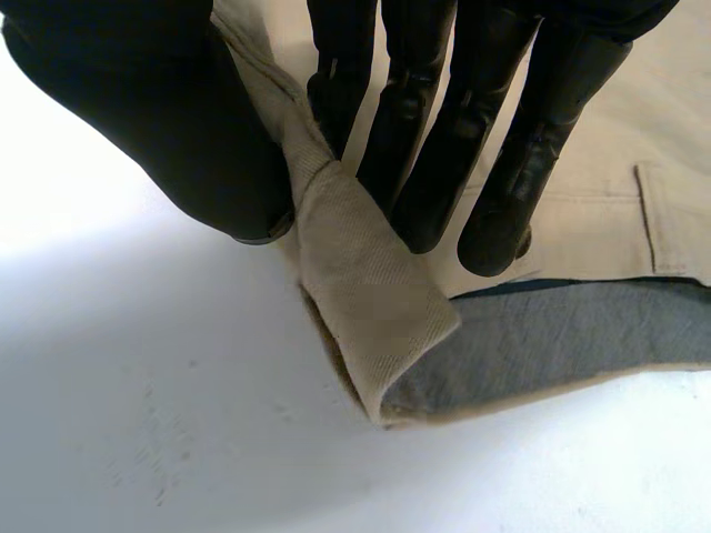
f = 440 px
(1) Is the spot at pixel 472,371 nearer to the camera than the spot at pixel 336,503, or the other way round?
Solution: The spot at pixel 336,503
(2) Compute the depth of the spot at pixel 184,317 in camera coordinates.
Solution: 5.6 inches
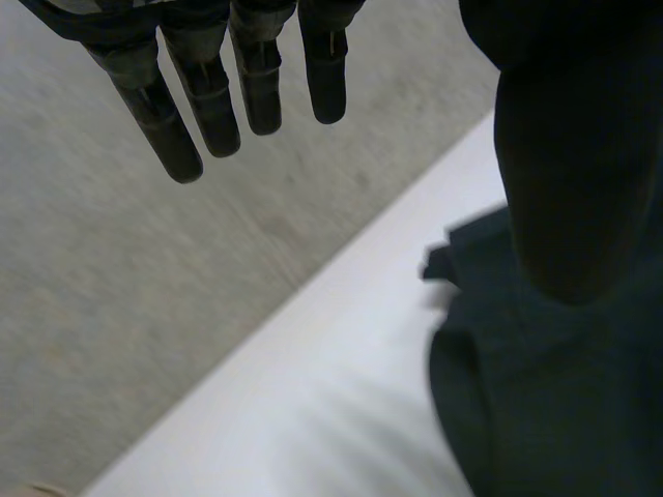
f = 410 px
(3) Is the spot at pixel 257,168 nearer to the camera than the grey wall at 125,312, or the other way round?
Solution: The grey wall at 125,312
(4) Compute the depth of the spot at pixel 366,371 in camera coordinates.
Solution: 14.5 inches
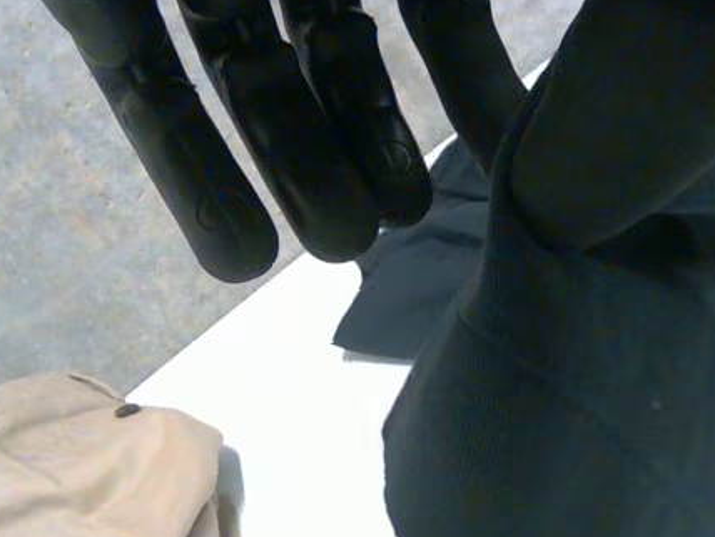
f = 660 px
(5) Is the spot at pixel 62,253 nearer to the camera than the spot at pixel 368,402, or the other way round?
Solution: The spot at pixel 368,402
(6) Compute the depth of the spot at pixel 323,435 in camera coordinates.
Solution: 16.0 inches
